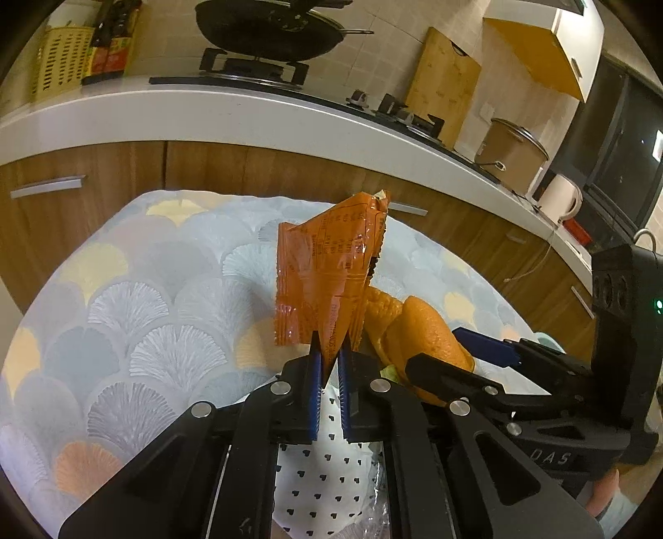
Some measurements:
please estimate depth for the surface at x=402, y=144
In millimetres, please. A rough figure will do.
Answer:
280 mm.
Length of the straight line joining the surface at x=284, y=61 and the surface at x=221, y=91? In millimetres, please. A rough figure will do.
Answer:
~321 mm
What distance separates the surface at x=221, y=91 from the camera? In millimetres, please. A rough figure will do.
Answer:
It's roughly 183 mm from the lens.
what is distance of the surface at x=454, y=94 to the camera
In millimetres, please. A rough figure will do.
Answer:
The surface at x=454, y=94 sits about 736 mm away.
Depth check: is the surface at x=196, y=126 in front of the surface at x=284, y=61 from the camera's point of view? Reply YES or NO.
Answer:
YES.
